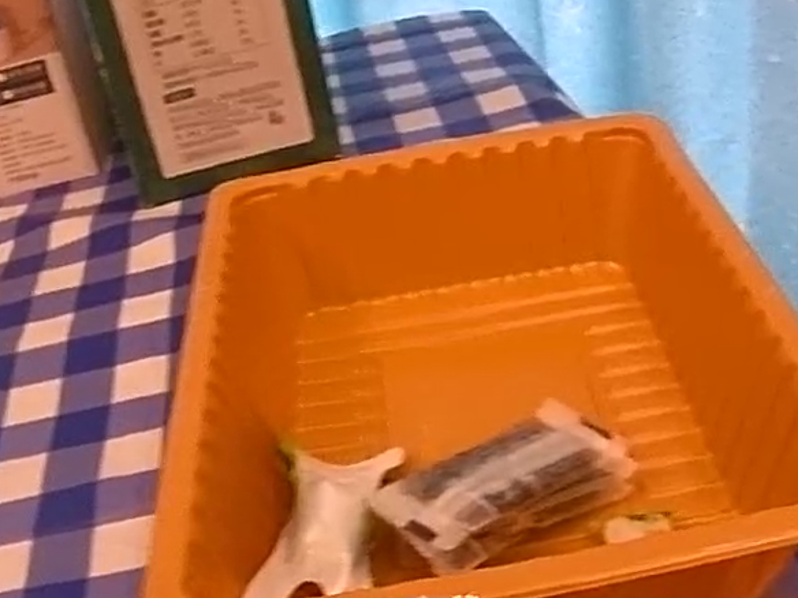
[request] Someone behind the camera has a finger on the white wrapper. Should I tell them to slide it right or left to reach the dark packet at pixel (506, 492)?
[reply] Right
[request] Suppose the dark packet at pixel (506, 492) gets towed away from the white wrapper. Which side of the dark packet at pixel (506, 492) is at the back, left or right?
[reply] Left
